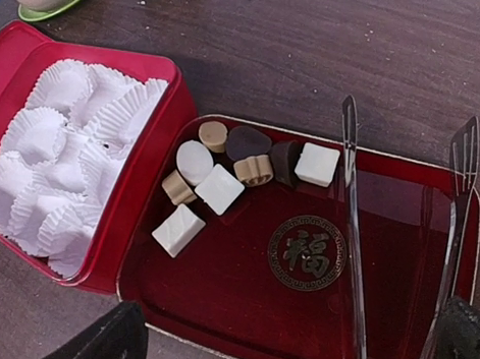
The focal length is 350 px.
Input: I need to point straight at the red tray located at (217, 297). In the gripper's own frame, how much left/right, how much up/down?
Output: Left: 0.049 m, then down: 0.102 m
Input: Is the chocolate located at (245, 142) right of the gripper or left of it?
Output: Left
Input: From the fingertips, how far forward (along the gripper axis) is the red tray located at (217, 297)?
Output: 0.096 m
